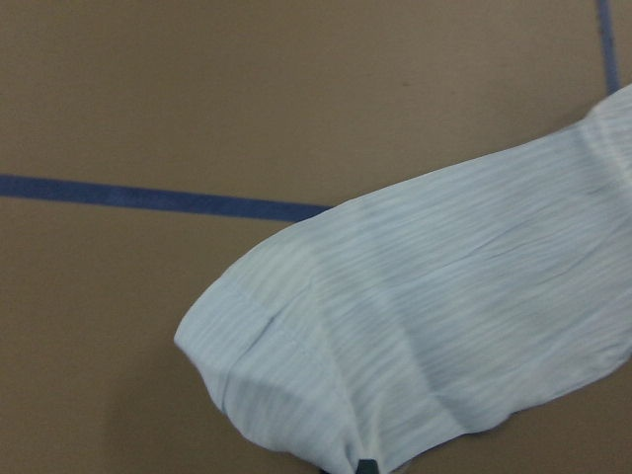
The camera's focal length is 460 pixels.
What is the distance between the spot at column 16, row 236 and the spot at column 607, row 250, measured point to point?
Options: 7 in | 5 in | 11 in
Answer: 11 in
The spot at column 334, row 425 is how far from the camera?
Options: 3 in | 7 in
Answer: 7 in
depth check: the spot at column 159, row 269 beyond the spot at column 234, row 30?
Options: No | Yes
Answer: No
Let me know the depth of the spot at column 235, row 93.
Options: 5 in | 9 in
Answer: 9 in
